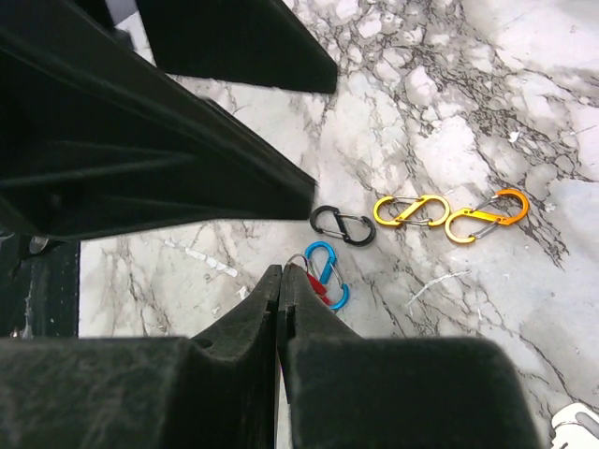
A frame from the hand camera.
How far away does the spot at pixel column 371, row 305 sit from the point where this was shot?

roughly 243 millimeters

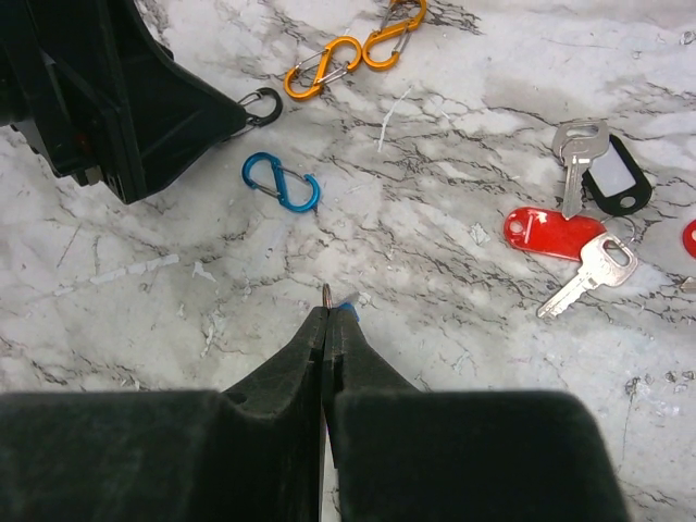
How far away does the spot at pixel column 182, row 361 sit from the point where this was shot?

roughly 244 millimeters

